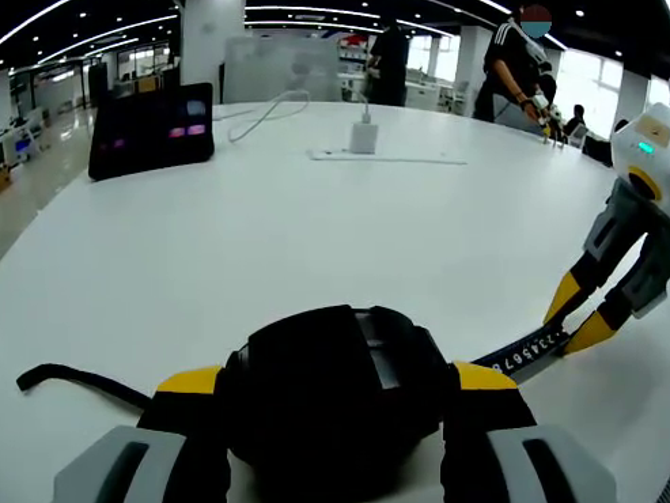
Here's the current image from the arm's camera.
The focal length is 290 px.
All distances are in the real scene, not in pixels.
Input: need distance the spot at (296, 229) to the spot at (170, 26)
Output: Just about 225.8 inches.
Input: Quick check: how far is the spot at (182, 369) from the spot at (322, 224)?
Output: Somewhere around 7.4 inches.
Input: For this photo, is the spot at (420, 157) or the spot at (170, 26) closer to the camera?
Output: The spot at (420, 157) is closer to the camera.
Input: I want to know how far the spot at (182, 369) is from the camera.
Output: Roughly 5.8 inches from the viewpoint.
